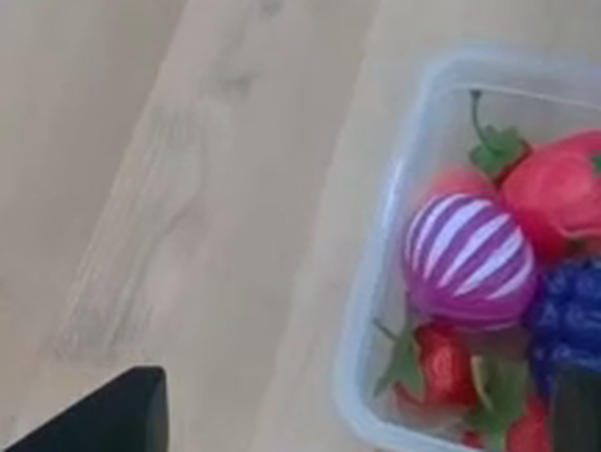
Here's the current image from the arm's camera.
Along the viewing direction, how far away is the striped magenta ball at pixel [469, 259]?
Answer: 0.325m
Can you tell how far the red strawberry-like fruit at pixel [588, 189] is from the camera?
Answer: 0.343m
Check which of pixel [73, 292] and pixel [433, 12] is farther from the camera.
Answer: pixel [433, 12]
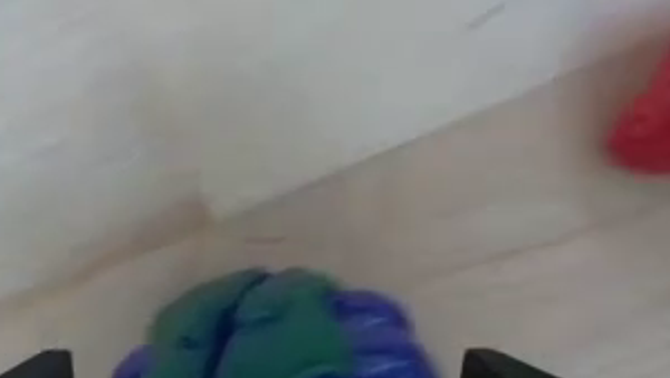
Along the viewing direction, how far away is pixel [177, 150]?
Answer: 0.119m
Can you tell how far pixel [550, 81] is from the camera?
Answer: 0.132m
